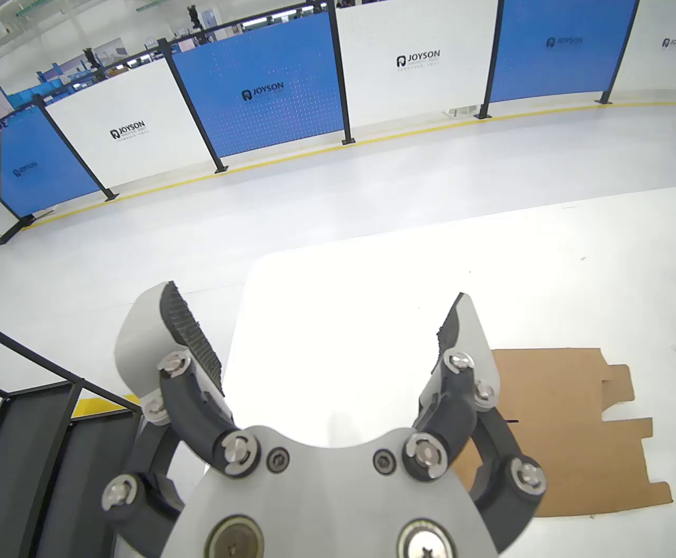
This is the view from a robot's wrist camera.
camera depth of the point at column 165, row 254: 1.91 m
range the point at column 165, row 254 to the point at column 113, row 189: 1.74 m
depth at the point at column 60, row 226: 2.61 m
the point at column 113, row 189 depth value: 2.77 m
more remote of the point at column 385, row 457 and the point at column 167, row 160: the point at column 167, row 160
greater camera distance (the point at column 493, row 398, the point at column 300, row 21): the point at column 300, row 21
